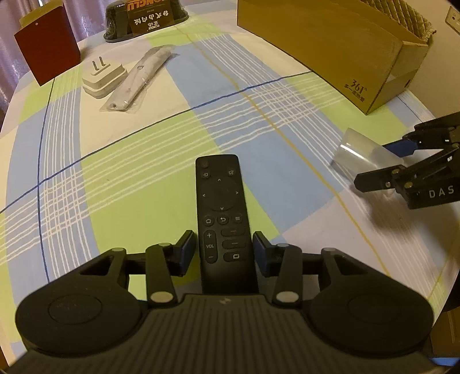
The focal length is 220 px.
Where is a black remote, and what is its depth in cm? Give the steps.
Pixel: (224, 233)
Edge pixels: (198, 226), (248, 223)
Span in the image = sqrt((248 - 198)^2 + (226 - 223)^2) = 50 px
Actual span: about 3.7 cm
Distance = focal length * actual span / span in the image = 220 * 3.7 / 50 = 16.3 cm
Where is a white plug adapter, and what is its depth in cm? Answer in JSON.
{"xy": [101, 79], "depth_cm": 23.7}
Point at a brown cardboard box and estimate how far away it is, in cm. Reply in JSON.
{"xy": [350, 43], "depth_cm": 20.1}
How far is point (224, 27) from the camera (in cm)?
36.6
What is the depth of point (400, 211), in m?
0.178
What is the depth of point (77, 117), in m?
0.237
